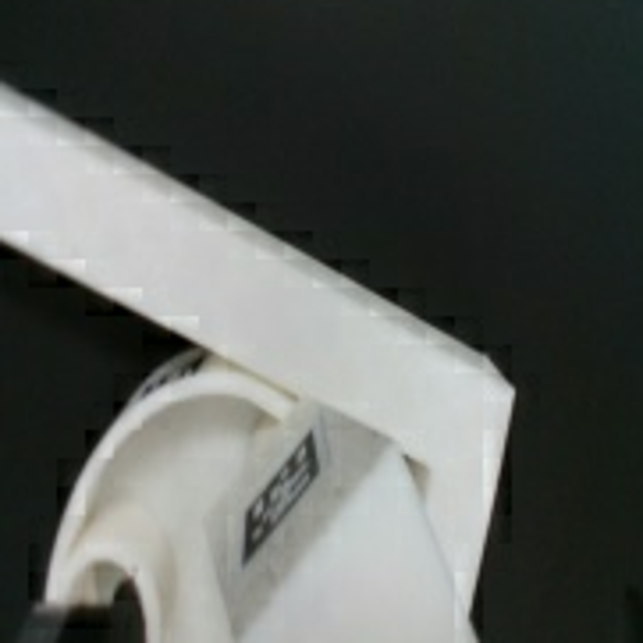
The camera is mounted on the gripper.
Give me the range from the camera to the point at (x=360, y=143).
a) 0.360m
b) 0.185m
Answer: b
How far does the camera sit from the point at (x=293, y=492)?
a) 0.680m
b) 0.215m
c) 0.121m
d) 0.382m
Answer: c
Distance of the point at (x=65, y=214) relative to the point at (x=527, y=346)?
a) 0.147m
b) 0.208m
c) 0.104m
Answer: a
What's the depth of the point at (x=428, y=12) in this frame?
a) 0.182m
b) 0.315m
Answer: a
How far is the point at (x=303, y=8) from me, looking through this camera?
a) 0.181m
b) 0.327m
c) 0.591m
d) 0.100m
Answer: a
